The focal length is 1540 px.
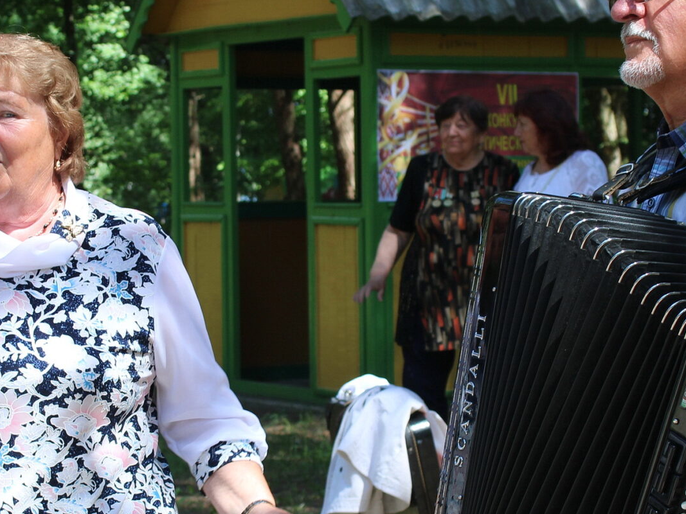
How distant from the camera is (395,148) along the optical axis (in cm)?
1086

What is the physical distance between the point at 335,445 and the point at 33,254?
103 inches

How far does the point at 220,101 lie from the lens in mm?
12357

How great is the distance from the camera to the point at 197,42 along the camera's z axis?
12.7 meters

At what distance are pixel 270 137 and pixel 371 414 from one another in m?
29.1

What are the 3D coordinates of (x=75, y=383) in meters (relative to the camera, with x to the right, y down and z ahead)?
(-0.46, 0.22, 2.60)

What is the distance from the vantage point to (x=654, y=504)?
191 cm

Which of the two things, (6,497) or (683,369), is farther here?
(6,497)

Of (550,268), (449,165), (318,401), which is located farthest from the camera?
(318,401)

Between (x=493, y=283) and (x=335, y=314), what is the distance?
8.87m

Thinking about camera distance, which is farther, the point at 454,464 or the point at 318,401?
the point at 318,401

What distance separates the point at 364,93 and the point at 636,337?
8929 millimetres

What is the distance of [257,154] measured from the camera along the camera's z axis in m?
35.2

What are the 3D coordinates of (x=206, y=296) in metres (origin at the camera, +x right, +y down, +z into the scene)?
(-1.13, 0.33, 12.66)

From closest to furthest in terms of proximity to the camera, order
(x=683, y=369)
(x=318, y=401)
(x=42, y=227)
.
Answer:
(x=683, y=369)
(x=42, y=227)
(x=318, y=401)

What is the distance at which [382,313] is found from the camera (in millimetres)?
11043

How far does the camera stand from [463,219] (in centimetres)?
711

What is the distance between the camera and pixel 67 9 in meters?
23.3

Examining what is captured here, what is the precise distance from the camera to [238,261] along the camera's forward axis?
1256 centimetres

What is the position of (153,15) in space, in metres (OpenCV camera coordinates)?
(-1.59, -2.02, 12.87)

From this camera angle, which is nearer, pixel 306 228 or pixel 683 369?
pixel 683 369

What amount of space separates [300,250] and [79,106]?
1008cm

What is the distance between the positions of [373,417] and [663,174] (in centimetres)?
277
